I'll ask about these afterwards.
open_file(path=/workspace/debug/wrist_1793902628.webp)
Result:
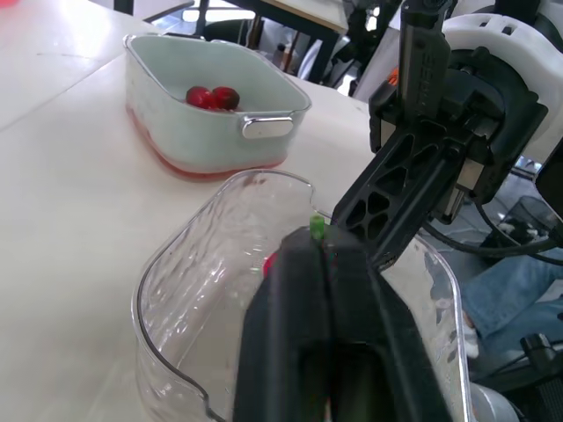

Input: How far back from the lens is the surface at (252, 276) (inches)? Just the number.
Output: 9.7
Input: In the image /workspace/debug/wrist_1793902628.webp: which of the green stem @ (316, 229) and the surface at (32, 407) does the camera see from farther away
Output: surface at (32, 407)
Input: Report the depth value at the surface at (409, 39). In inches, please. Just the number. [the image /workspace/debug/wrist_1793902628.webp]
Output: 4.2
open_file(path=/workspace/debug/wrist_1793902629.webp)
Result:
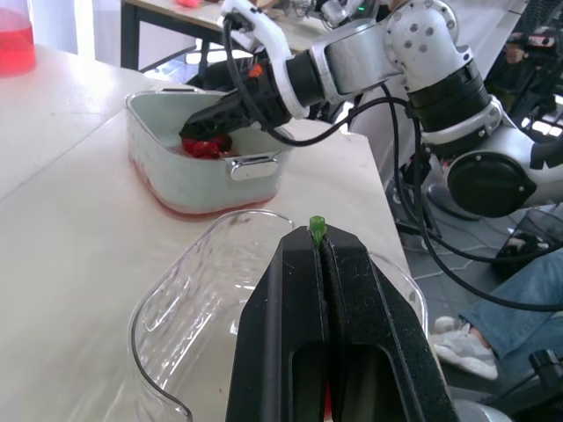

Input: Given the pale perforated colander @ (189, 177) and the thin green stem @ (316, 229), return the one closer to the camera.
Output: thin green stem
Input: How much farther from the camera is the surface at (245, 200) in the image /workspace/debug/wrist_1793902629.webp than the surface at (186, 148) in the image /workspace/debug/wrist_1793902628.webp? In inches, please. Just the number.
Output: 2.8
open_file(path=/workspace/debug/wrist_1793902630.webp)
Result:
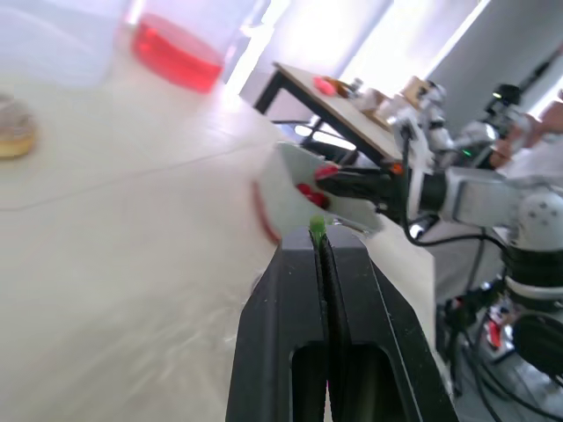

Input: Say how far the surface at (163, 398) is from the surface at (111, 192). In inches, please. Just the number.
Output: 7.5
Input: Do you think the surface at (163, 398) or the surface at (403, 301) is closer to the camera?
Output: surface at (403, 301)
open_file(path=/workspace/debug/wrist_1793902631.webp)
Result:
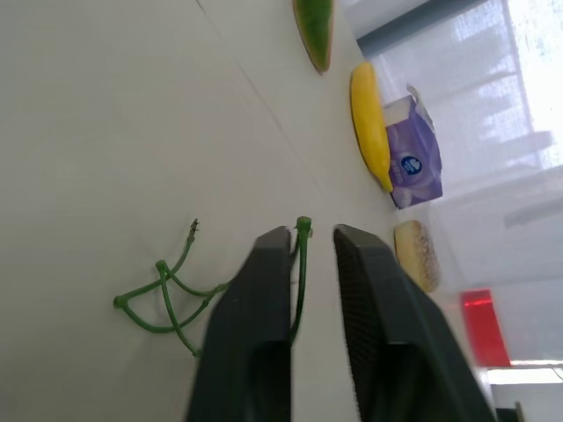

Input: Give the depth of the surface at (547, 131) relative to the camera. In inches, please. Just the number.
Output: 27.3
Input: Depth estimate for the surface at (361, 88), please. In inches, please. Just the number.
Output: 17.2
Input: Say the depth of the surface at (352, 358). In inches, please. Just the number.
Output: 2.9
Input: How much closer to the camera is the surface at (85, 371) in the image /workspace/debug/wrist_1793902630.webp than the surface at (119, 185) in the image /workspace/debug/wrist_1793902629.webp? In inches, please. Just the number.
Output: 6.2
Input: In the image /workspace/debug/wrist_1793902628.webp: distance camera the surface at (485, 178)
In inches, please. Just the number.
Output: 4.9
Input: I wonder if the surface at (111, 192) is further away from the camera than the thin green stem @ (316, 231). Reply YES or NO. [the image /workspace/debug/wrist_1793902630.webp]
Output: YES
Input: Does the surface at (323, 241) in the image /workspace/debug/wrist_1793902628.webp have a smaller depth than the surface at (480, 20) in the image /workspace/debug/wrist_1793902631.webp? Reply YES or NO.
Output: YES
